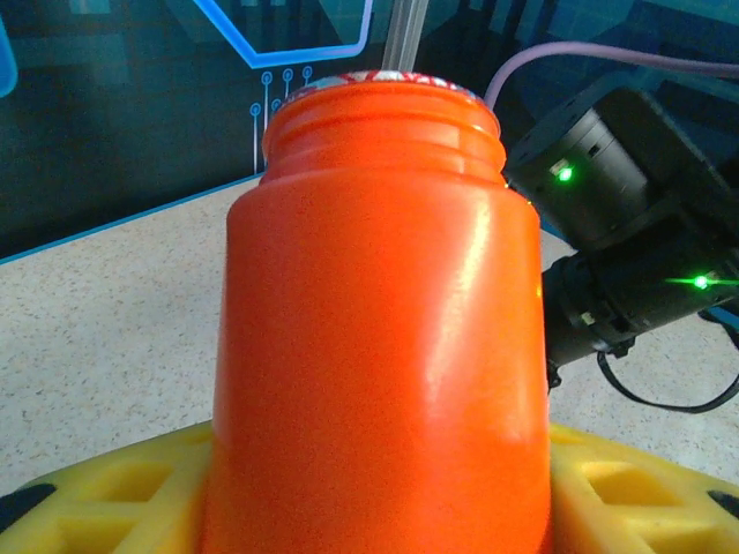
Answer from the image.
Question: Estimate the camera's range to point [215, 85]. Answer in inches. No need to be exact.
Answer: 21 inches

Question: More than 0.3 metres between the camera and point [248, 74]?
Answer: yes

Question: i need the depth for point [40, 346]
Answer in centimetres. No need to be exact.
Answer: 37 centimetres

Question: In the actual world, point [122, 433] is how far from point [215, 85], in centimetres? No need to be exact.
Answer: 41 centimetres

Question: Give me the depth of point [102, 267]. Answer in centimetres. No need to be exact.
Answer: 45 centimetres

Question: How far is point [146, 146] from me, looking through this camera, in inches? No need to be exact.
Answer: 20 inches

